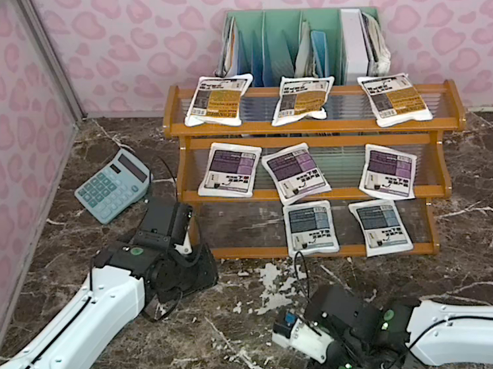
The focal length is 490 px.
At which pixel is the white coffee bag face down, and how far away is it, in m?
(218, 99), 0.819 m
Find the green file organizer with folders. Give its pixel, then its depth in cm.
(347, 46), 98.0 cm
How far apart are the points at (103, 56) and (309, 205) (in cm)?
59.4
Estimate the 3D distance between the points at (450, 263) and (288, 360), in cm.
36.8
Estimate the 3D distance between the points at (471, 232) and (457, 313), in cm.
48.8
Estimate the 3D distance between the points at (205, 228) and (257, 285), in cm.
17.8
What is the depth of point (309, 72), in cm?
98.1
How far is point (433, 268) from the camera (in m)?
0.967
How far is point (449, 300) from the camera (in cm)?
92.8
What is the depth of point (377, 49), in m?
0.980
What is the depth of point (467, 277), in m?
0.953
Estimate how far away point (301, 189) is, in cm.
88.1
